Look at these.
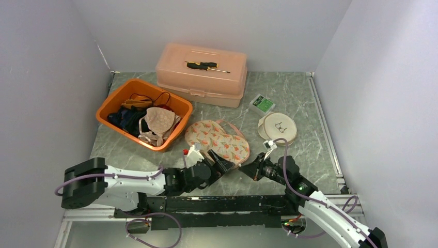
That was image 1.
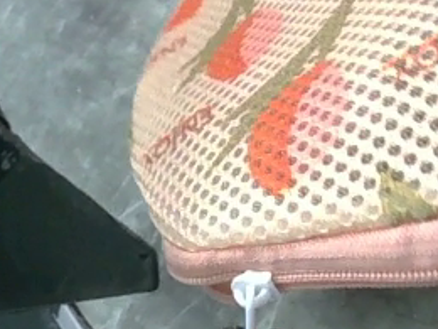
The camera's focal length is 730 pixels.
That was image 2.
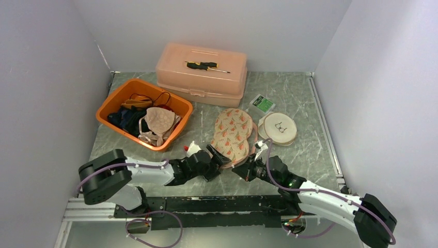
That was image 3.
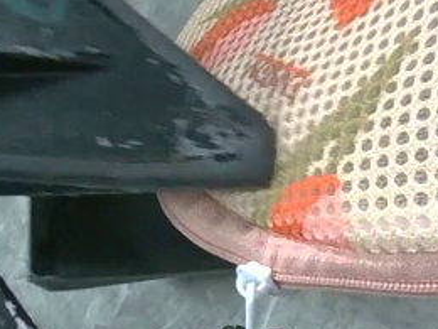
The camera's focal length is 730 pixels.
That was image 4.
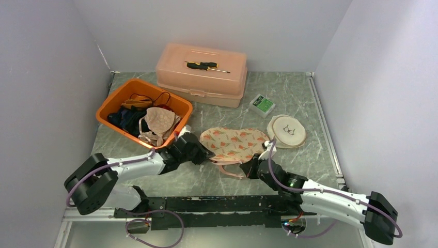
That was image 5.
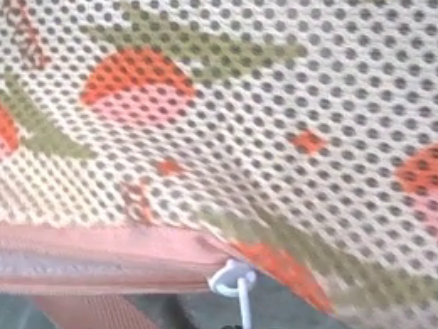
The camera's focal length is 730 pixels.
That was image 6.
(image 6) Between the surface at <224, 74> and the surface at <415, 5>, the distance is 4.0 cm.
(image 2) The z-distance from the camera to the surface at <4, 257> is 22.8 cm.
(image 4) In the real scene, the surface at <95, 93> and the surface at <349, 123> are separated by 4.7 cm, point to point.
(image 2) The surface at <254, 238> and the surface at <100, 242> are 9.6 cm apart.
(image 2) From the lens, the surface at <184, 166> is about 15.6 cm away.
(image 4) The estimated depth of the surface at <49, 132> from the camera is 13.7 cm.
